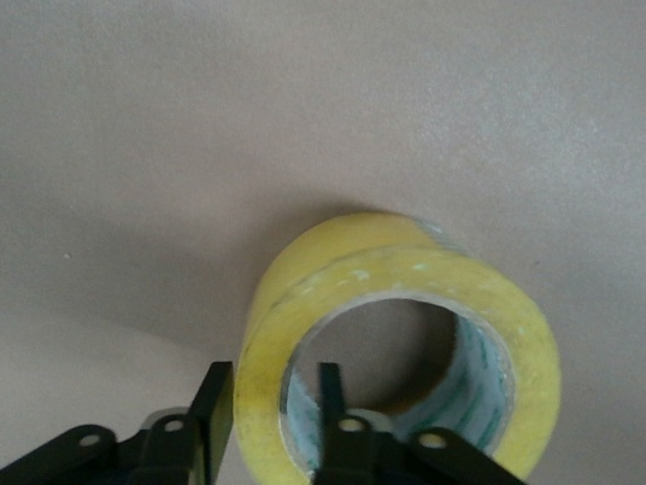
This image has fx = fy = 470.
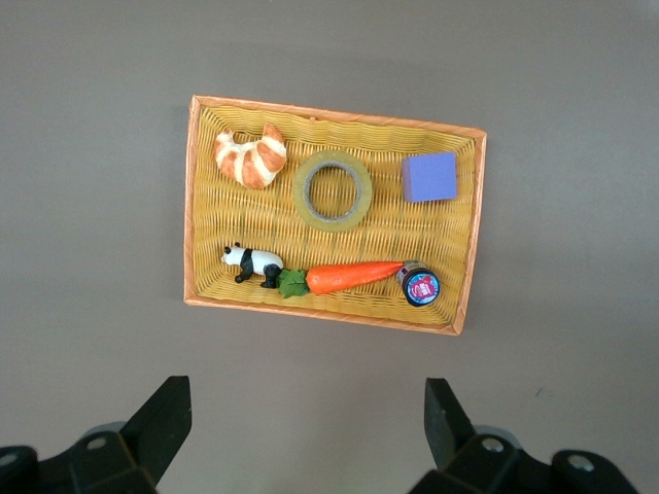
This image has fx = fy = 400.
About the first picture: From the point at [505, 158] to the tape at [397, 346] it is 3.4 inches.
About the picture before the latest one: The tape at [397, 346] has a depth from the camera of 7.9 inches.
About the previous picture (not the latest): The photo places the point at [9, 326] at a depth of 7.4 inches.
